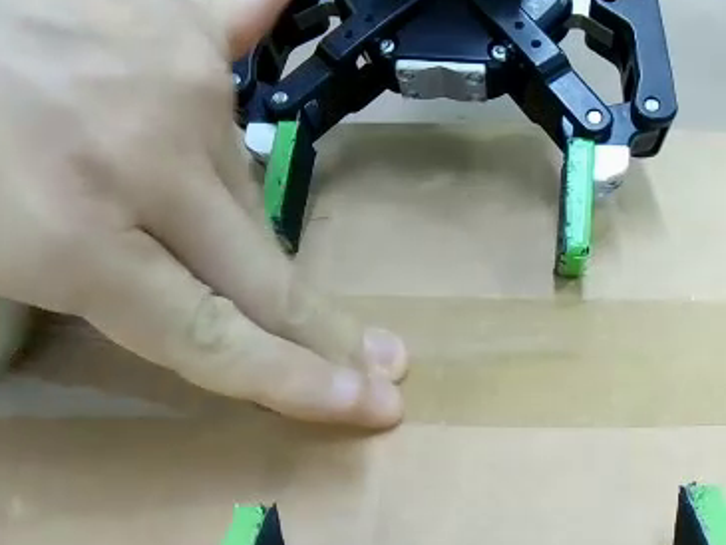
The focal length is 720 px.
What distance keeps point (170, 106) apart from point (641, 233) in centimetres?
15.9

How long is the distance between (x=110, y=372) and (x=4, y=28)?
0.113 meters

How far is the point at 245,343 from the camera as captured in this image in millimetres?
150

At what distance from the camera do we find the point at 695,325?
19.5cm

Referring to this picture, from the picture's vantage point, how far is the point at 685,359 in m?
0.186

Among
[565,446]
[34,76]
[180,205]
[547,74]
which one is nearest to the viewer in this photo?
[34,76]

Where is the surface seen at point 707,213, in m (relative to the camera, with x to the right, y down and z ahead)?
(0.121, -0.022, 0.235)

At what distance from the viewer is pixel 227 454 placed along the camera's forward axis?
179 millimetres

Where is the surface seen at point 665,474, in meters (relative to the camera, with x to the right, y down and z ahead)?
(0.073, 0.049, 0.161)

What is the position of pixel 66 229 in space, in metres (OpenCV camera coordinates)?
(-0.054, -0.008, 0.124)

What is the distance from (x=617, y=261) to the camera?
21.8cm

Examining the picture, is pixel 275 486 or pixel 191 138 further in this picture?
pixel 275 486

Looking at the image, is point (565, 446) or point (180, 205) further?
point (565, 446)

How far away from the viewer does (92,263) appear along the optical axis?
129mm

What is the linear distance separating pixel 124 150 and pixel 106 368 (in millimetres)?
95

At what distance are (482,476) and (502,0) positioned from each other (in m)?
0.150

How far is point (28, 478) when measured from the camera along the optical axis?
171mm

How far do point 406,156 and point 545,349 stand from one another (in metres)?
0.106

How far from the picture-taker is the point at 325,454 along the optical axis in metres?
0.177

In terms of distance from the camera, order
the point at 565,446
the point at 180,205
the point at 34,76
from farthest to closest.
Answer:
the point at 565,446 → the point at 180,205 → the point at 34,76

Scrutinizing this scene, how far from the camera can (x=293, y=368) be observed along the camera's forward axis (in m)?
0.157

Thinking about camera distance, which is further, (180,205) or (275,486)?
(275,486)

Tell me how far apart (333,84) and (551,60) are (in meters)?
0.071
